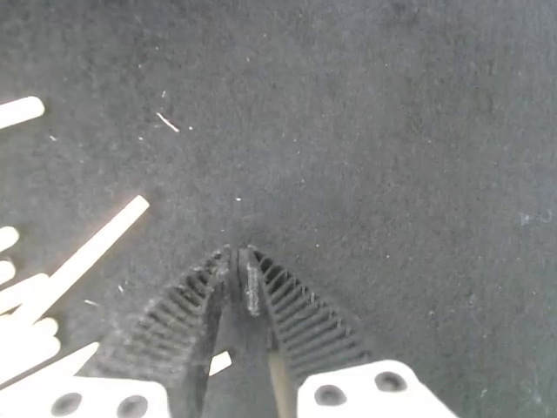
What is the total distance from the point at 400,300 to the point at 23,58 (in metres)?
0.146

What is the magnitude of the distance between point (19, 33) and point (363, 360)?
13.0 centimetres

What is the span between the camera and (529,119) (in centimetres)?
15.0

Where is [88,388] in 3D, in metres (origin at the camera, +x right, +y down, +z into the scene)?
(-0.036, 0.036, 0.077)

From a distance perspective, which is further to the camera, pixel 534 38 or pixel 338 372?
pixel 534 38

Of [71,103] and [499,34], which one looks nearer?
[71,103]

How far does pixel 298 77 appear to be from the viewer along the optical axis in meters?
0.132

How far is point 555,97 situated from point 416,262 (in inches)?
3.32

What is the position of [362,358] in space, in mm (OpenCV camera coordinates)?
(20, 34, 88)

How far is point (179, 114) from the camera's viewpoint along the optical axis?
126 millimetres

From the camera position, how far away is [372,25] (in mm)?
137

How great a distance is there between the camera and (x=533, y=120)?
151 mm

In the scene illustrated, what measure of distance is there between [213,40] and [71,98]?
0.047m

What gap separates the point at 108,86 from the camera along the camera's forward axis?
0.397 feet

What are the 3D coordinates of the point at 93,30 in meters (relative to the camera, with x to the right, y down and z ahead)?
(-0.054, -0.052, 0.120)

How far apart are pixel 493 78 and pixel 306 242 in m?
0.092

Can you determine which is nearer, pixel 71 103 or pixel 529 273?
pixel 71 103

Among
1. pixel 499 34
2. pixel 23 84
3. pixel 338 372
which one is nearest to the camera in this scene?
pixel 338 372

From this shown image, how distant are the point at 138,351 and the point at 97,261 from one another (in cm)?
4.6

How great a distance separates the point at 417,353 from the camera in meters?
0.148

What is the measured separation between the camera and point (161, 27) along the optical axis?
0.123 metres

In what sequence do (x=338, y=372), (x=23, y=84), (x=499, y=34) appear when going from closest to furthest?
(x=338, y=372), (x=23, y=84), (x=499, y=34)

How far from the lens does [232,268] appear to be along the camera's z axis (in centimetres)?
12.8
